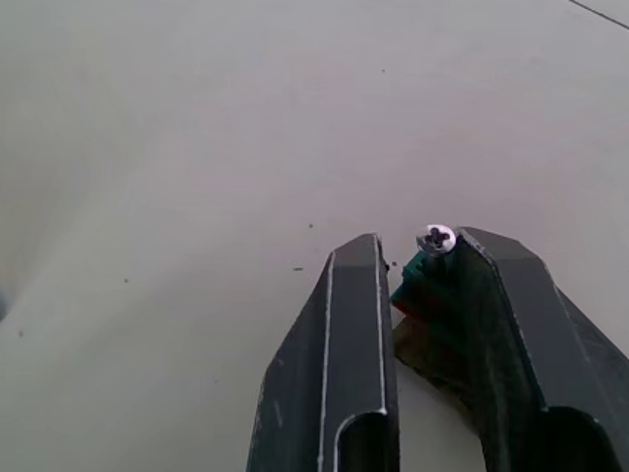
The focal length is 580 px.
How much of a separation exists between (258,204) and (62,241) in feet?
0.15

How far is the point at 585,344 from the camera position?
0.07 meters

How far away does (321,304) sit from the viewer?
0.247ft

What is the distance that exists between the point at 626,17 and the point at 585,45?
21 millimetres

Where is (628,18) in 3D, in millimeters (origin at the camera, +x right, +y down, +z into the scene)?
(95, -66, 165)

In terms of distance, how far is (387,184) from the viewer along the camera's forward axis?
0.13 metres

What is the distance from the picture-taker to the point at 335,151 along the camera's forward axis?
0.463 feet

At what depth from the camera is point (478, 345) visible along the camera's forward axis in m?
0.08

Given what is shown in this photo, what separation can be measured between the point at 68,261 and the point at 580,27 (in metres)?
0.15

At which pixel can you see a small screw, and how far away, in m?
(437,238), 0.095 m

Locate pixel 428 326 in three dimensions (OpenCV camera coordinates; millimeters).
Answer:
(20, 16, 99)

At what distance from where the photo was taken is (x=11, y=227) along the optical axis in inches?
5.60

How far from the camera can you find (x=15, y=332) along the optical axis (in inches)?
4.95

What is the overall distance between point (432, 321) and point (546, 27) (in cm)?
11.3

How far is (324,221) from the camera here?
129mm
